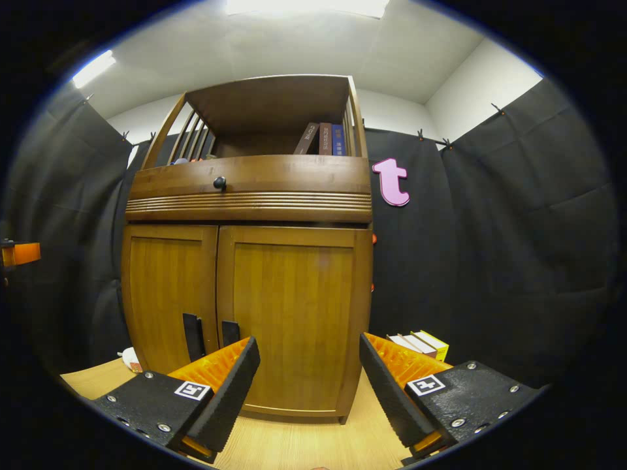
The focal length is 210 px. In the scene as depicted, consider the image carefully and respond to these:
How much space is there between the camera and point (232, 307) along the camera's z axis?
0.364 meters

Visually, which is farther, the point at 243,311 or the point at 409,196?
the point at 409,196

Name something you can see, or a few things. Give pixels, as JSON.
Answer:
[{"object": "worktop", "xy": [290, 444]}]

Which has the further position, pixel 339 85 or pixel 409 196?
pixel 409 196

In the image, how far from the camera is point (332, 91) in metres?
0.616

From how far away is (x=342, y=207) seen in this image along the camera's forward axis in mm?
385

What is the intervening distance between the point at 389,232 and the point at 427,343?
0.627 meters

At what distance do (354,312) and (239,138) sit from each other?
981 millimetres

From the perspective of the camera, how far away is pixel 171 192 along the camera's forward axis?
1.265 feet

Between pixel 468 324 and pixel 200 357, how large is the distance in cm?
115.0

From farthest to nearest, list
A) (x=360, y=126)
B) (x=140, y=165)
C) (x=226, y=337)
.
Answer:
1. (x=140, y=165)
2. (x=360, y=126)
3. (x=226, y=337)

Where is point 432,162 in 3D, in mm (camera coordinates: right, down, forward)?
(761, -527, 1107)

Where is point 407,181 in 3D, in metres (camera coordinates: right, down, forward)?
(0.530, -0.343, 1.057)

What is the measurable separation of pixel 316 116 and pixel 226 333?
0.925 meters

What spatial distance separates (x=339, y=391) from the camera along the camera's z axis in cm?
33.3

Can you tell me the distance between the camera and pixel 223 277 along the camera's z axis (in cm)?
37.2

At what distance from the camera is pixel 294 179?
398 mm

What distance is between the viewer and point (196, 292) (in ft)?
1.211
